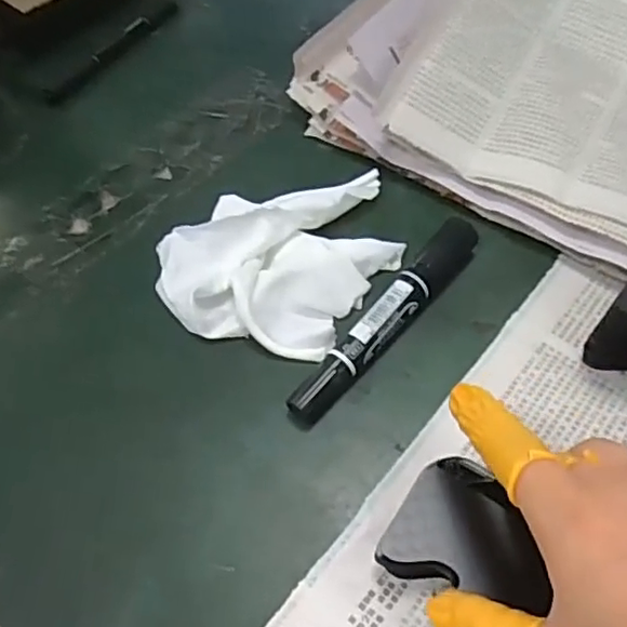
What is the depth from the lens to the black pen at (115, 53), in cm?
49.2
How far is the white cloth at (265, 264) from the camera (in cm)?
35.8
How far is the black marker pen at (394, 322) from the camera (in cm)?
33.6
